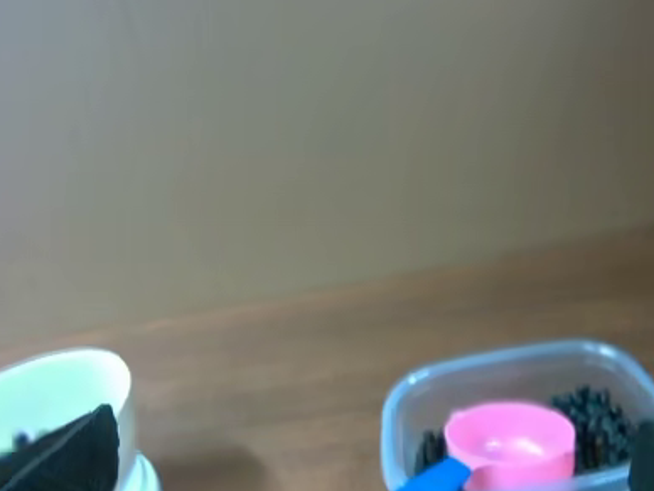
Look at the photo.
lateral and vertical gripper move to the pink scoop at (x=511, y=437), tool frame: 7.7 centimeters to the right, 17.8 centimeters down.
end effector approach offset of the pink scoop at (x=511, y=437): 18.5 centimeters.
